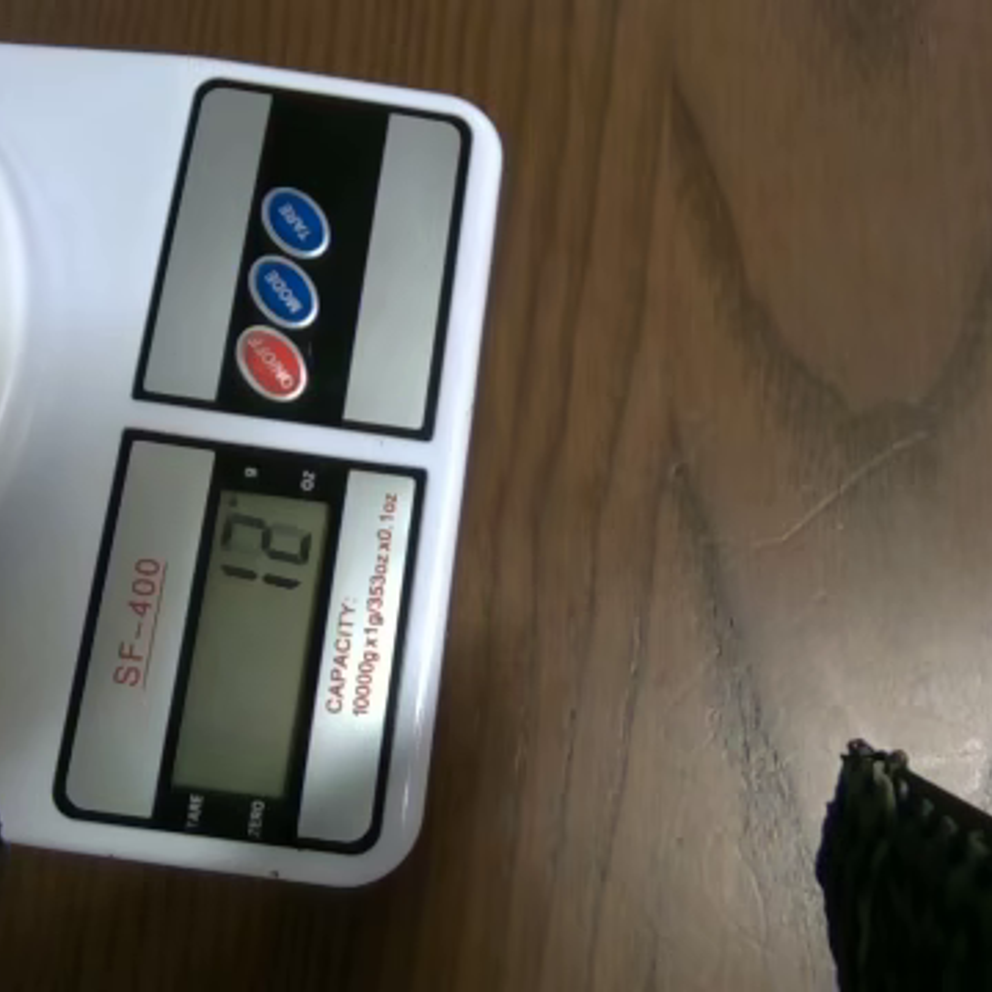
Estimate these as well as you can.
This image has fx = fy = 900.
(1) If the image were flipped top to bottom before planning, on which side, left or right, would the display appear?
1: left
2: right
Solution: 1
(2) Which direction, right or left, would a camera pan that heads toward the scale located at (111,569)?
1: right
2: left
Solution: 2
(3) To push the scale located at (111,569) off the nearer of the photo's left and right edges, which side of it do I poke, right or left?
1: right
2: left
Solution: 1
